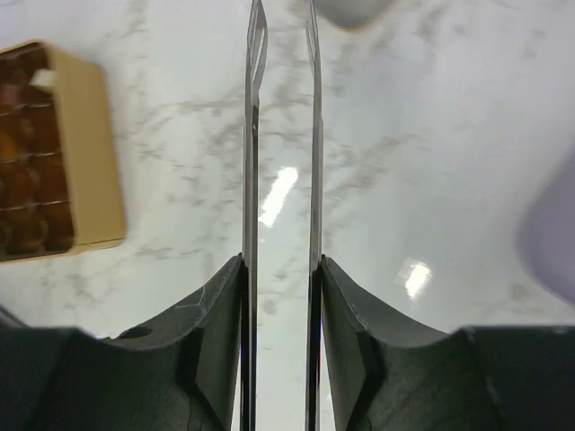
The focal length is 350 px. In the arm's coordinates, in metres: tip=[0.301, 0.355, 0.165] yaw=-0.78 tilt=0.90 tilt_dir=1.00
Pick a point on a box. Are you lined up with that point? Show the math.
Box: pixel (60, 197)
Spot straight below the gripper: (329, 242)
Offset right in the image ≈ -0.242 m
Offset up in the image ≈ 0.040 m
Image right, in the arm's axes = (cos(yaw), sin(yaw)) = (cos(-0.78), sin(-0.78)) = (0.711, -0.703)
Image up, in the arm's axes = (-sin(yaw), cos(yaw)) = (0.703, 0.711)
Move = offset right · image right + offset up · image up = -0.242 · (0.711, -0.703) + 0.040 · (0.703, 0.711) = (-0.144, 0.199) m
Goal = tip + move = (0.301, 0.355) + (-0.144, 0.199) = (0.157, 0.554) m
Length of the move = √((-0.144)² + 0.199²) = 0.246 m
Lined up (within 0.02 m)? 0.246 ≥ 0.02, so no
